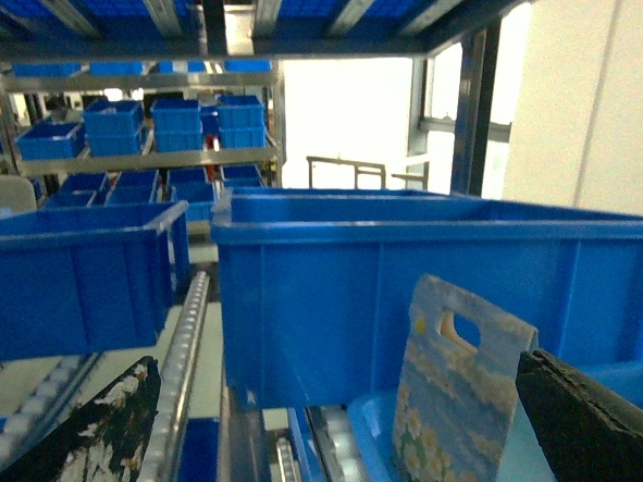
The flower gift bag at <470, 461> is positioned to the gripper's right.
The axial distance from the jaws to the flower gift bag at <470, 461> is 84 millimetres.
